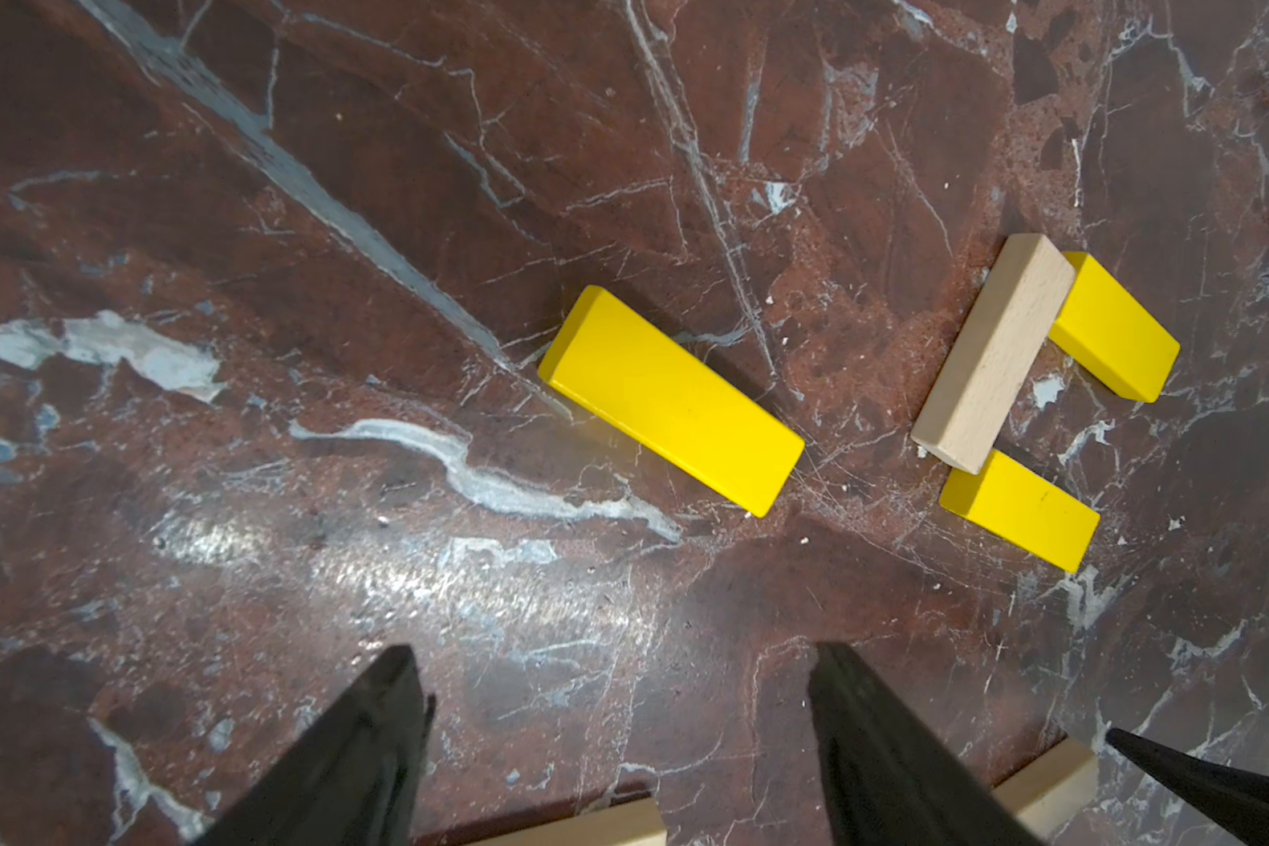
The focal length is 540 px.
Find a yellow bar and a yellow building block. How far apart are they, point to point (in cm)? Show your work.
Yellow bar: pixel (1008, 498), depth ~ 23.2 cm
Yellow building block: pixel (617, 367), depth ~ 15.7 cm
Offset in the image plane ~ 17.6 cm
Depth offset = 23.2 - 15.7 = 7.5 cm
Distance = sqrt(offset in the image plane**2 + depth offset**2) = sqrt(17.6**2 + 7.5**2) = 19.1 cm
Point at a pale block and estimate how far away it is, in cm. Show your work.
Location: (1008, 323)
Edge pixels: (941, 458), (1049, 241)
Size in pixels = sqrt((1049 - 941)**2 + (458 - 241)**2) = 242 px
True size ~ 9.2 cm
Distance from the camera = focal length * true size / size in pixels = 540 * 9.2 / 242 = 20.5 cm
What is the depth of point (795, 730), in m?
0.231
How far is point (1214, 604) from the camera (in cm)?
34.9
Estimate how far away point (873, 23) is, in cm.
18.5
